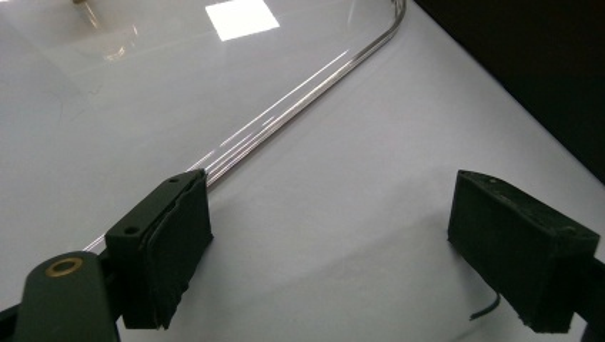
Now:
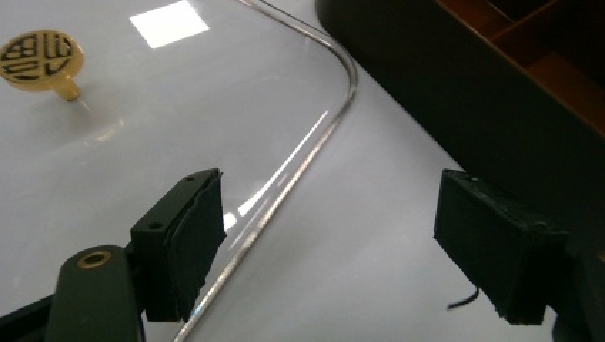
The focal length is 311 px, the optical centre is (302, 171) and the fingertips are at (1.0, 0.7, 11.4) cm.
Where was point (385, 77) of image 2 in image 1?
[442, 6]
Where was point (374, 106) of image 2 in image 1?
[422, 41]
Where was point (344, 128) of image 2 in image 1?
[379, 62]
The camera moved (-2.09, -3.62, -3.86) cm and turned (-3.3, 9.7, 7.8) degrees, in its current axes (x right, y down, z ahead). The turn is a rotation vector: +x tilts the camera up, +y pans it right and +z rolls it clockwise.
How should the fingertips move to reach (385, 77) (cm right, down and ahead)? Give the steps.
In image 1: (442, 6)
Lens distortion: small
Without the rotation = (442, 6) rotated by (3.3, -9.7, -7.8) degrees = (363, -22)
Parallax in y = -22 - 77 = -99 px
Pixels from centre = -22 - 171 = -193 px
Depth = (focal length · move down - pixels from centre · move ahead) / parallax = (311 · (-3.62) - (-193) · (-3.86)) / (-99) = (-1125.82 - 744.98) / (-99) = -1870.8 / (-99) = 18.9 cm
Right of the camera = (x - centre x) · depth / focal length = (385 - 302) · 18.9 / 311 = 5.0 cm
Down from the camera = (y - centre y) · depth / focal length = (77 - 171) · 18.9 / 311 = -5.7 cm
Offset = (right, down, depth) - fingertips = (5.0, -5.7, 18.9) - (1.0, 0.7, 11.4) = (4.0, -6.4, 7.5) cm
If I closed now, would that point be between the fingertips? no
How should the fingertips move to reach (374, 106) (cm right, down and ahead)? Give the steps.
In image 1: (422, 41)
Lens distortion: small
Without the rotation = (422, 41) rotated by (3.3, -9.7, -7.8) degrees = (348, 14)
Parallax in y = 14 - 106 = -92 px
Pixels from centre = 14 - 171 = -157 px
Depth = (focal length · move down - pixels from centre · move ahead) / parallax = (311 · (-3.62) - (-157) · (-3.86)) / (-92) = (-1125.82 - 606.02) / (-92) = -1731.84 / (-92) = 18.8 cm
Right of the camera = (x - centre x) · depth / focal length = (374 - 302) · 18.8 / 311 = 4.4 cm
Down from the camera = (y - centre y) · depth / focal length = (106 - 171) · 18.8 / 311 = -3.9 cm
Offset = (right, down, depth) - fingertips = (4.4, -3.9, 18.8) - (1.0, 0.7, 11.4) = (3.4, -4.6, 7.4) cm
If I closed now, would that point be between the fingertips? no
